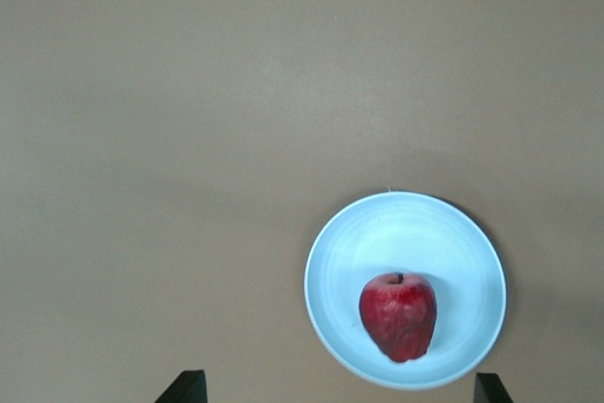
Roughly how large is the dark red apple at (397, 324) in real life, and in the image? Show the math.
Real size ≈ 8.3 cm
Edge pixels: (397, 273), (397, 361)
Size in the image = 361 - 273 = 88 px
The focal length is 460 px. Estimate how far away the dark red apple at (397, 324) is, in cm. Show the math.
Depth = focal length × real size / size in the image = 460 × 8.3 / 88 = 43.4 cm
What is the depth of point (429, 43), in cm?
42.1
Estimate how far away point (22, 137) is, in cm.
54.9
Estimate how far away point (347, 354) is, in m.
0.475
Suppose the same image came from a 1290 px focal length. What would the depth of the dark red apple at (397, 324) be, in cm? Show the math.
Depth = focal length × real size / size in the image = 1290 × 8.3 / 88 = 121.7 cm
